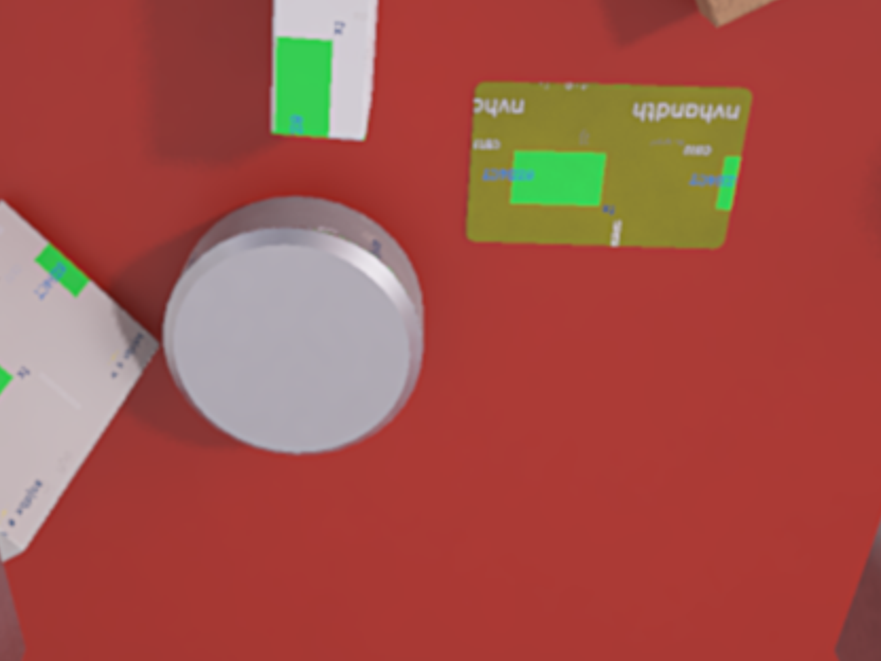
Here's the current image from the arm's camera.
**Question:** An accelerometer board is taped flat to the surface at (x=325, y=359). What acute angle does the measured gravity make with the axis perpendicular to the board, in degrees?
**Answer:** 0 deg.

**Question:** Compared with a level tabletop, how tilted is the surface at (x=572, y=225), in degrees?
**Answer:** 0 deg.

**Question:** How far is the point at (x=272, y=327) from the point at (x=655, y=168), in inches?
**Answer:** 5.3 inches.

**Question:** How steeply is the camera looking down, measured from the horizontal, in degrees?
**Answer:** 62 deg.

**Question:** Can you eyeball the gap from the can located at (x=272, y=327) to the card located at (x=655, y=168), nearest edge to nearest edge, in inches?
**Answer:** 0.8 inches.

